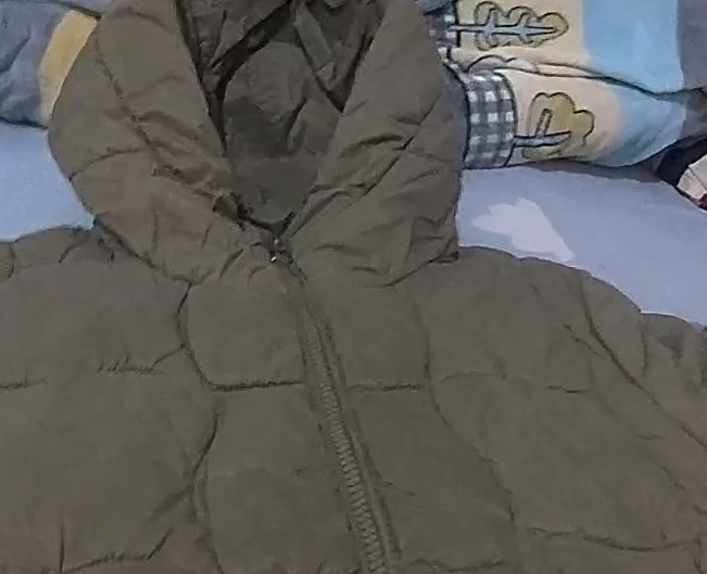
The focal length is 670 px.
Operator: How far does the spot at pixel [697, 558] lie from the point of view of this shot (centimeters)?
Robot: About 24.6 cm.
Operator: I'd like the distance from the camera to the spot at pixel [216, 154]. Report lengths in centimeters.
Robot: About 38.0 cm.
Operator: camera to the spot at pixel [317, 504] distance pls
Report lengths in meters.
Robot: About 0.231 m.
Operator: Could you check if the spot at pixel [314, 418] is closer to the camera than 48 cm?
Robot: Yes.
